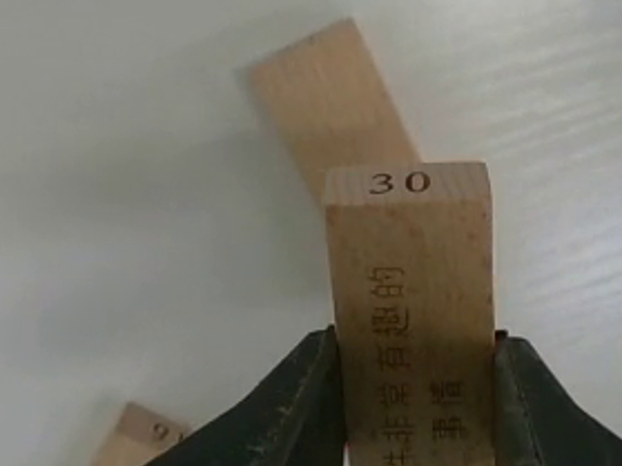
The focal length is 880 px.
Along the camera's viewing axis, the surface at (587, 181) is 0.203 meters out.
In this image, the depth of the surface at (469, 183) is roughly 0.126 meters.
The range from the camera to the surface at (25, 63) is 0.203 meters.
